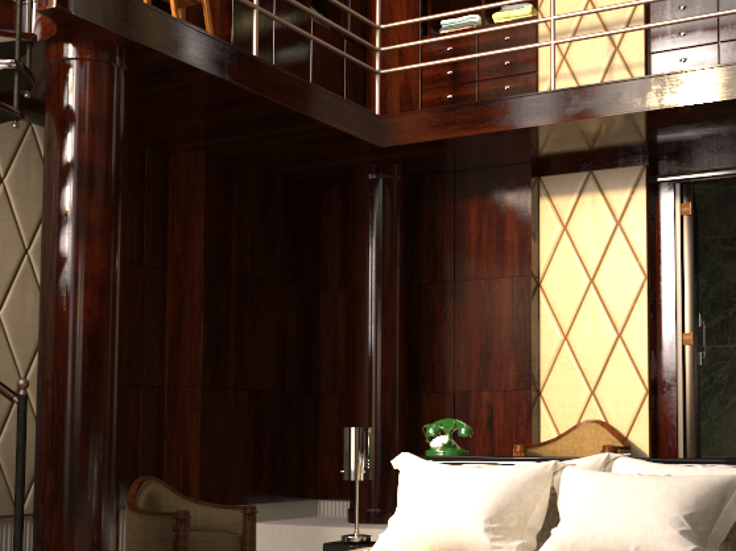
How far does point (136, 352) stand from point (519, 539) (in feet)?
10.6

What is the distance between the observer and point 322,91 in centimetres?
558

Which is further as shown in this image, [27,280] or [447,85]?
[447,85]

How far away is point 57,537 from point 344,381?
2.69 metres

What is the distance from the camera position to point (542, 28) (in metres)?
6.44

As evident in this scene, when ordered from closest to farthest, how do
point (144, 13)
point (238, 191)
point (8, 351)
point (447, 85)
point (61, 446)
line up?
point (61, 446), point (144, 13), point (8, 351), point (238, 191), point (447, 85)

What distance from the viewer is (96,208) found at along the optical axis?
4424 millimetres

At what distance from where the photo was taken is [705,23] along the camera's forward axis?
6.03 m

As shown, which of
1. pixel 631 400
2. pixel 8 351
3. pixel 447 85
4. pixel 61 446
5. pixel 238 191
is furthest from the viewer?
pixel 447 85

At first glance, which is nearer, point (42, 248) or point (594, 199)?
point (42, 248)

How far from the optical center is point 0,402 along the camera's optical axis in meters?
5.14

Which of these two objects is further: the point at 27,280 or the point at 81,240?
the point at 27,280

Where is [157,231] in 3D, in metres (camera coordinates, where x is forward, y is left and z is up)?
(6.07, 1.07, 0.22)

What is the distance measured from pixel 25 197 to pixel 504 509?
3.13m

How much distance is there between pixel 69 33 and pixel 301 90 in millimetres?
1278

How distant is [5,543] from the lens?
5127mm

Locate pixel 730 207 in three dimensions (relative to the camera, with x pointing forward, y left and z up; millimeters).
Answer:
(7368, -2298, 431)

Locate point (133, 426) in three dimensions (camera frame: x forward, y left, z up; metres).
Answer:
(5.82, 1.16, -0.75)

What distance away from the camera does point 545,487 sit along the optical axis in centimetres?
312

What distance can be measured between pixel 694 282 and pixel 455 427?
249 centimetres

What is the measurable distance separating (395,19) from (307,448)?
258 centimetres

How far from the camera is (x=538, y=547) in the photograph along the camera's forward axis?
312 centimetres

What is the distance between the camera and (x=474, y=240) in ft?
21.0
